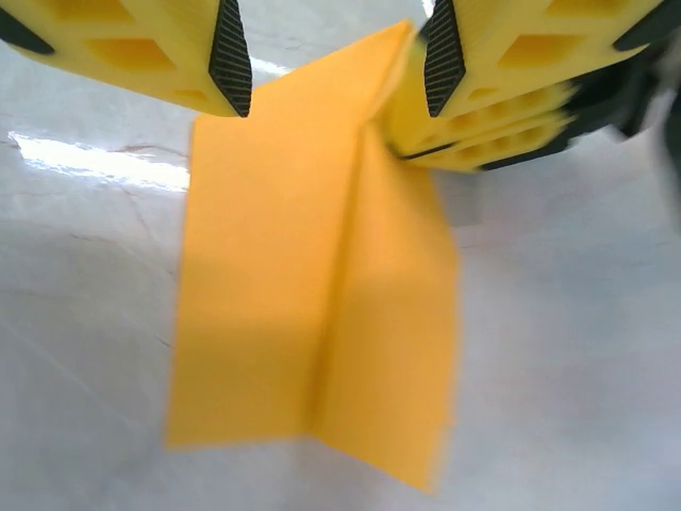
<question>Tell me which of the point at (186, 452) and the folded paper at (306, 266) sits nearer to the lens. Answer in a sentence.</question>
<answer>Between the point at (186, 452) and the folded paper at (306, 266), the lens is nearest to the point at (186, 452).</answer>
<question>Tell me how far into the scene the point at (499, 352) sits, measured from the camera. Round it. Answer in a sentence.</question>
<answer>The estimated depth of the point at (499, 352) from the camera is 7 inches.</answer>
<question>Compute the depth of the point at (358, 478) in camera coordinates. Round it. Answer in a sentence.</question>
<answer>The camera is separated from the point at (358, 478) by 5 inches.</answer>
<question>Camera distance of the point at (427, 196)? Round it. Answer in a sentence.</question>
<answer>By my estimate, the point at (427, 196) is 7 inches from the camera.</answer>
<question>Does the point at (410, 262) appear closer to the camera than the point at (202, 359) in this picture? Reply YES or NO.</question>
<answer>NO</answer>
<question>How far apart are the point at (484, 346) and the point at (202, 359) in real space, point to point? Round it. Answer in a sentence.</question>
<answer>Measured point to point, the point at (484, 346) and the point at (202, 359) are 4 inches apart.</answer>
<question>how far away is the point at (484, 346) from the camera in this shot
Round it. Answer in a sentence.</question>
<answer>From where the picture was taken, the point at (484, 346) is about 7 inches away.</answer>
